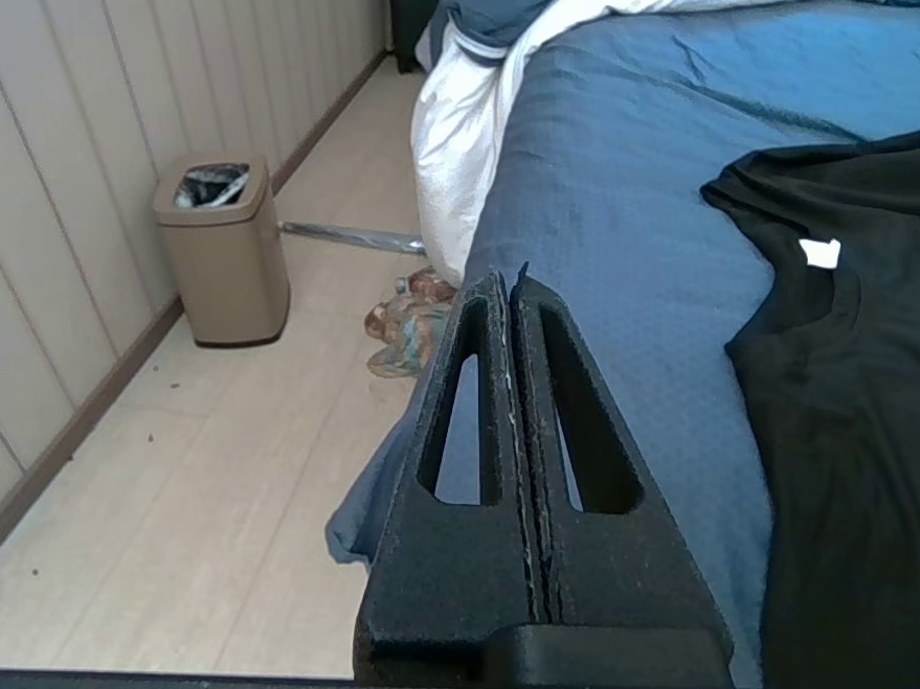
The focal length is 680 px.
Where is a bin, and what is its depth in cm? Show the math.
Position in the image: (224, 251)
Edge pixels: (203, 154), (242, 343)
Span in pixels = √((242 - 203)² + (343 - 154)²) = 193 px
Real span ≈ 38.9 cm
Distance = focal length × real span / span in pixels = 680 × 38.9 / 193 = 137.1 cm
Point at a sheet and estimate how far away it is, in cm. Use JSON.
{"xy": [662, 94], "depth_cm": 74.2}
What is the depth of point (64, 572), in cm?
106.5
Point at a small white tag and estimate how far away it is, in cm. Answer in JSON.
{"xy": [820, 251], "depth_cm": 47.7}
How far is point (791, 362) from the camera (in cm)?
38.7
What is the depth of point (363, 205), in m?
1.81
